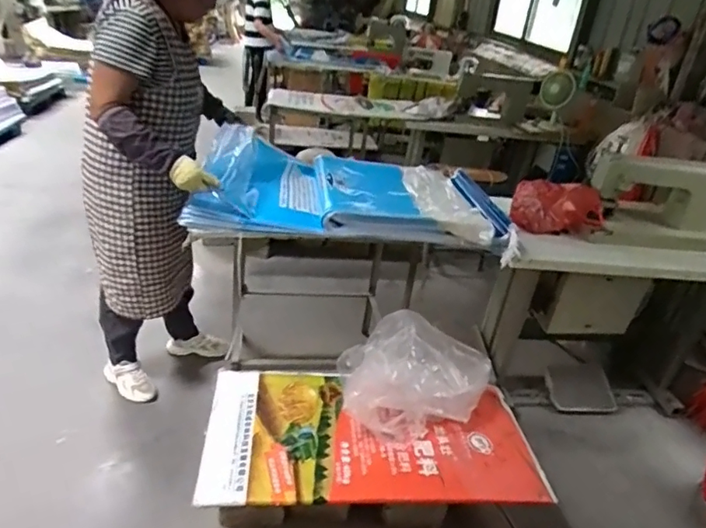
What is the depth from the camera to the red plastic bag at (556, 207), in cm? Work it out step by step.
Opposite edges: (510, 207), (602, 206)
True span across the line of sight: about 33.4 cm
Span in pixels = sqrt((602 - 510)^2 + (207 - 206)^2) = 92 px
Focal length: about 510 px
Depth = focal length * true span / span in pixels = 510 * 33.4 / 92 = 185.2 cm
